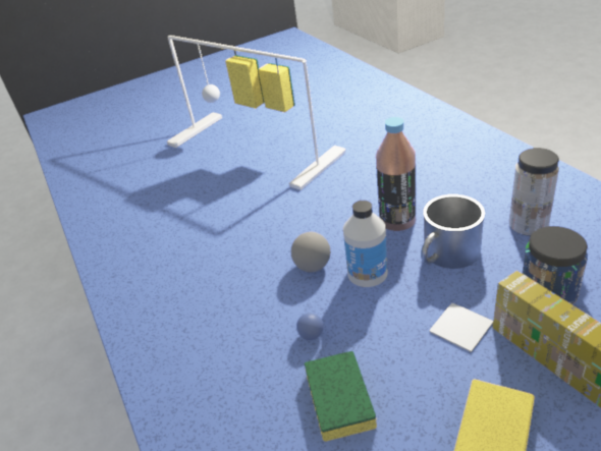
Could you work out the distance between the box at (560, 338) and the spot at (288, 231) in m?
~0.502 meters.
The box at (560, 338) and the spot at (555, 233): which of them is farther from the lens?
The spot at (555, 233).
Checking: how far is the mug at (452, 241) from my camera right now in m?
~0.874 meters.
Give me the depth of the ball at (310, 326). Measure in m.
~0.806 meters.
